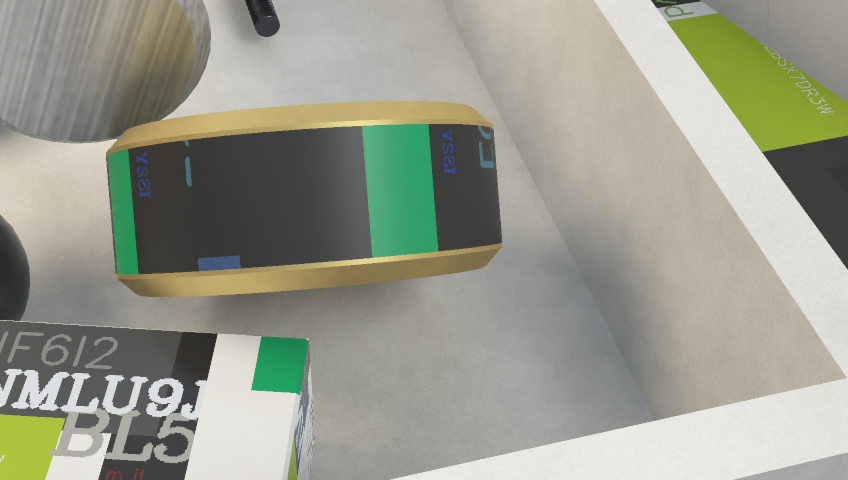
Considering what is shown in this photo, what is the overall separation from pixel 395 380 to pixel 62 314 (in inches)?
3.32

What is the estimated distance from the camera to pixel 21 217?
0.992 ft

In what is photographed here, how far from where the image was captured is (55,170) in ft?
1.03

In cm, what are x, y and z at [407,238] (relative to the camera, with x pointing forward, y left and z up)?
(21.7, 0.3, 0.0)

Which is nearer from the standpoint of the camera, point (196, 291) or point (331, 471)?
point (196, 291)

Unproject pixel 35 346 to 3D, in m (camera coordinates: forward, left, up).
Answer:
(0.225, 0.077, -0.021)

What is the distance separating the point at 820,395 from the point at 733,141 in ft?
0.20

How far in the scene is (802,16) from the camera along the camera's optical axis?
0.36m

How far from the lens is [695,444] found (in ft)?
0.56

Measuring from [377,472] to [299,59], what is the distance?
0.501ft

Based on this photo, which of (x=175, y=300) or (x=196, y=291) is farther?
(x=175, y=300)

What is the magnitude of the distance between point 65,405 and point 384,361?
0.08 m

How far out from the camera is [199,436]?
0.21 m

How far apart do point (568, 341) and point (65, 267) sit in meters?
0.13

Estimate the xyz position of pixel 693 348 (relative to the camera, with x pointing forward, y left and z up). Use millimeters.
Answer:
(236, -56, -23)

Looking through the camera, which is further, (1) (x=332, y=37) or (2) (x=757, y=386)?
(1) (x=332, y=37)

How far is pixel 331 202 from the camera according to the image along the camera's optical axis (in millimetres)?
212

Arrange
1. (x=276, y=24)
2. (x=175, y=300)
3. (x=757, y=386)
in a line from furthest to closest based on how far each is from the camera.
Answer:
(x=276, y=24) → (x=175, y=300) → (x=757, y=386)

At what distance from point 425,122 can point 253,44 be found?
0.506 feet

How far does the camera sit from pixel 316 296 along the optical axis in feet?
0.94

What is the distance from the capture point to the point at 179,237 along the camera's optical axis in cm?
21.7

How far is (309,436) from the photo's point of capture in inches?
9.57

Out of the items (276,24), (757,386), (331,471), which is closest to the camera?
(757,386)
